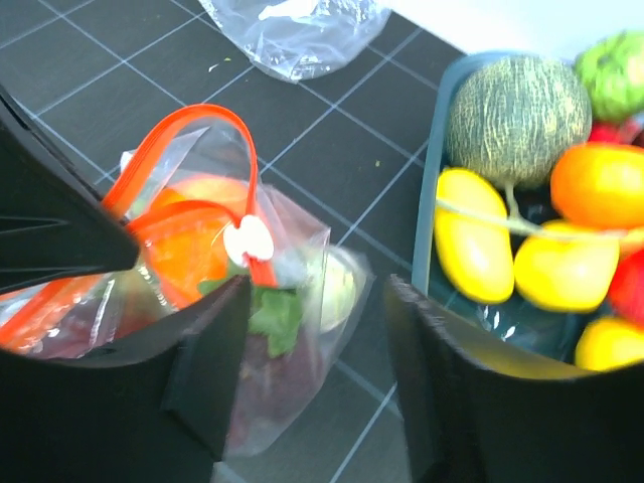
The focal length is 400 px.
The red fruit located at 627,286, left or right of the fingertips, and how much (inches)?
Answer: 8.8 in to the right.
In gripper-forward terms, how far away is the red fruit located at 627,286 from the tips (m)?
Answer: 0.076 m.
